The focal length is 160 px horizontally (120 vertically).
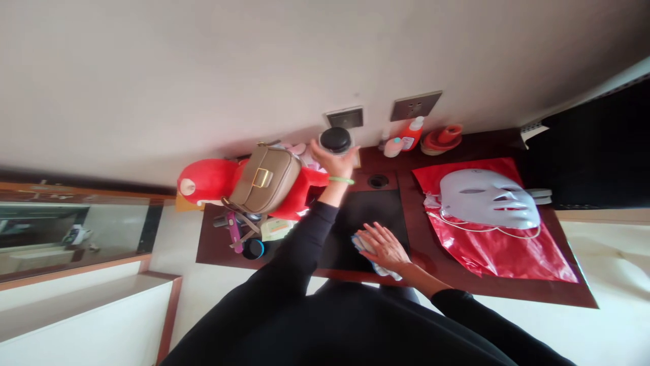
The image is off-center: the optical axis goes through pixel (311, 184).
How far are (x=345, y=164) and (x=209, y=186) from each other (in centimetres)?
41.5

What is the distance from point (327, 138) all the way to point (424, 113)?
26.4 centimetres

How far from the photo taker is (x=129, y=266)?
1.67m

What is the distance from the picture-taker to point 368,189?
0.57 metres

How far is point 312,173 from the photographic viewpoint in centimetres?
49.5

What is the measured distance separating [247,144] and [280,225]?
0.39 m

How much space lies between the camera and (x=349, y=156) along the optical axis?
38.3 cm

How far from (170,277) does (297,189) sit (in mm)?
2051

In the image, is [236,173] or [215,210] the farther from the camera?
[215,210]

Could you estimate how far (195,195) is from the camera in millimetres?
485

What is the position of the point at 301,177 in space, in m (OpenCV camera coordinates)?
(-0.030, -0.029, 0.465)

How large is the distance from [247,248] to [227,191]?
349 millimetres

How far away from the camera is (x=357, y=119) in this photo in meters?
0.41

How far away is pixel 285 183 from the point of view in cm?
40.5

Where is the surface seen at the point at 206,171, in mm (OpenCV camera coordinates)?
(-326, -53, 490)

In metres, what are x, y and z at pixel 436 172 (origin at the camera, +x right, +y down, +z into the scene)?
(0.400, -0.053, 0.505)

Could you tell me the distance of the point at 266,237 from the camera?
0.56 m

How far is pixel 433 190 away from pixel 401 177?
0.345 feet

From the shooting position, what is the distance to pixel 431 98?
338 millimetres
